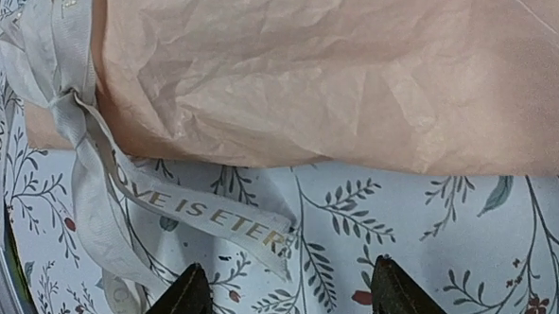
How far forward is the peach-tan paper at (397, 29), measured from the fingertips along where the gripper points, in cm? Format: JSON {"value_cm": 3.3}
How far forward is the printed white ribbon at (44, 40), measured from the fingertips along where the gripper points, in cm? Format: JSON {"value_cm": 5.1}
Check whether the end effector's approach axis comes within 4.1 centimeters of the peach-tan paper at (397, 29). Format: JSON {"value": false}
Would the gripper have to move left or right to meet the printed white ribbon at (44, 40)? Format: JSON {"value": "left"}
